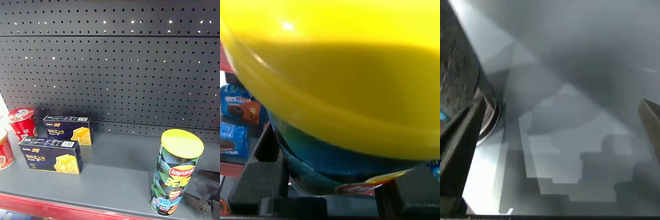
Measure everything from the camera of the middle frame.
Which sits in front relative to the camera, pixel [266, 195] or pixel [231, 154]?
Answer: pixel [266, 195]
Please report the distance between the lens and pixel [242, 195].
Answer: 6.4 centimetres
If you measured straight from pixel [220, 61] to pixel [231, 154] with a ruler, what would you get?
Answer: 33.9 centimetres
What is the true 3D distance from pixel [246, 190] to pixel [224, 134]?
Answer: 46.5 centimetres
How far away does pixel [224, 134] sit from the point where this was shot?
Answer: 46.9 centimetres
